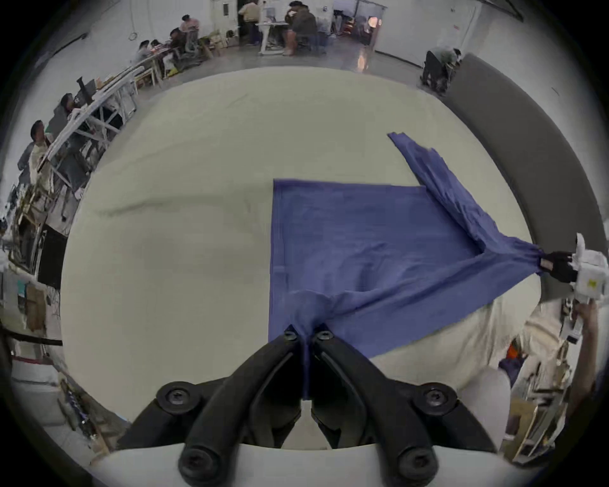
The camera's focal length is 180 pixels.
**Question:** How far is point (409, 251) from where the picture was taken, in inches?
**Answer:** Around 9.8 in

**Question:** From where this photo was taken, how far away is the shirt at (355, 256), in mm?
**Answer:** Around 242 mm

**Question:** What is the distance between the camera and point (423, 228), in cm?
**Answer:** Around 27.1 cm

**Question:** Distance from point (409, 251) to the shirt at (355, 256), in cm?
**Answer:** Around 9.2 cm

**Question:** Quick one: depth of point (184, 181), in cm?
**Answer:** Around 35.1 cm

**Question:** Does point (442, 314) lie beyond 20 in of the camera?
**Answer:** Nope

